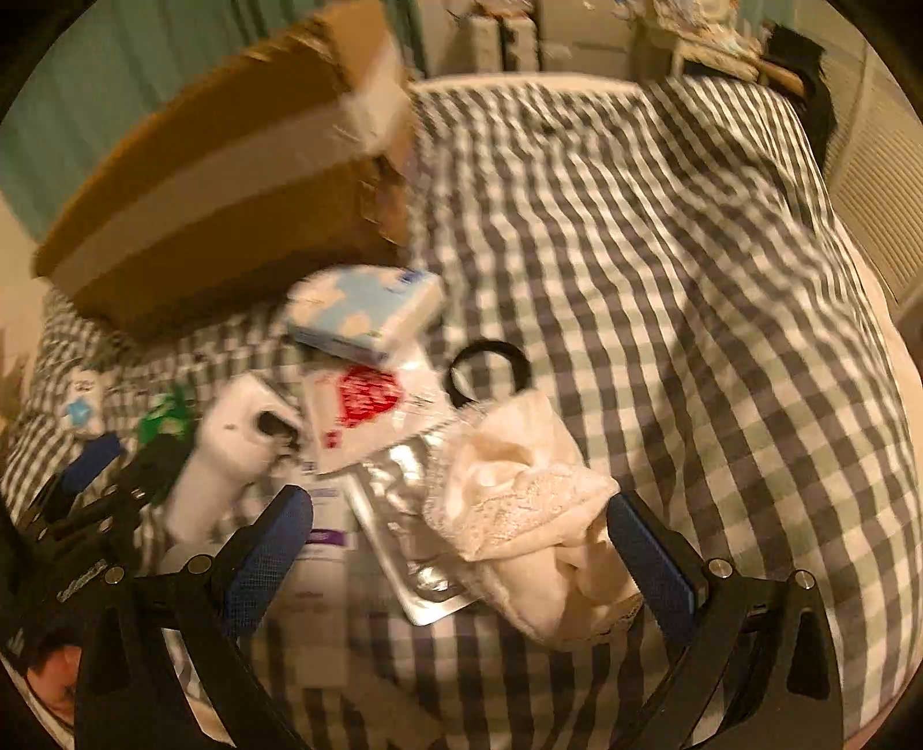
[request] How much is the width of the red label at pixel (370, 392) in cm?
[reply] 2.8 centimeters.
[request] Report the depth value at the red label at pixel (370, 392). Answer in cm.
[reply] 15.6 centimeters.
